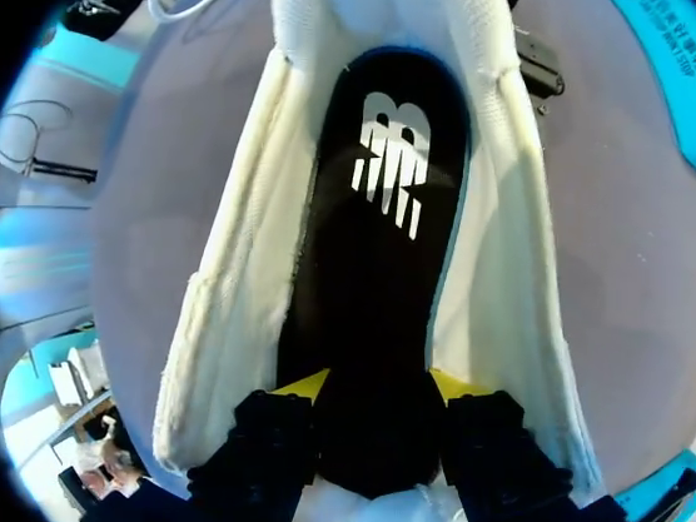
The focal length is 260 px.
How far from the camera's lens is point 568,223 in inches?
4.38

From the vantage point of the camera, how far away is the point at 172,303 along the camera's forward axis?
17.0 cm

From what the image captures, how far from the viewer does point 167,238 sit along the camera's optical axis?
168mm

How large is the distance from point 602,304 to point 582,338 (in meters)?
0.026

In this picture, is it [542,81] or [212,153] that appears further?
[212,153]

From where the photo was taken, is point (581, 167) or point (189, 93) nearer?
point (581, 167)

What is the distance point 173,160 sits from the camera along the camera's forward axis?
166 mm

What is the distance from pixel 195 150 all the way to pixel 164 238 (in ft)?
0.228

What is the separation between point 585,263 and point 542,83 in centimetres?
10.6

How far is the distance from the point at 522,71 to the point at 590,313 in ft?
0.469

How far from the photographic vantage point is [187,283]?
6.49 inches

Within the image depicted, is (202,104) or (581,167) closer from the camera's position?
(581,167)

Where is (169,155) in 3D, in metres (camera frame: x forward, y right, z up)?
(0.167, -0.148, 0.086)

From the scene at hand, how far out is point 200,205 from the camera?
0.159 m

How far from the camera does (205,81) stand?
0.522 feet

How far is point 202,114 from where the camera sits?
159 mm

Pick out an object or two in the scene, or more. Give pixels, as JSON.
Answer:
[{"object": "insole", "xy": [377, 254]}]

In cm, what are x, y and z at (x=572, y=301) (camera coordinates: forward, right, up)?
(11.2, 13.1, -2.2)
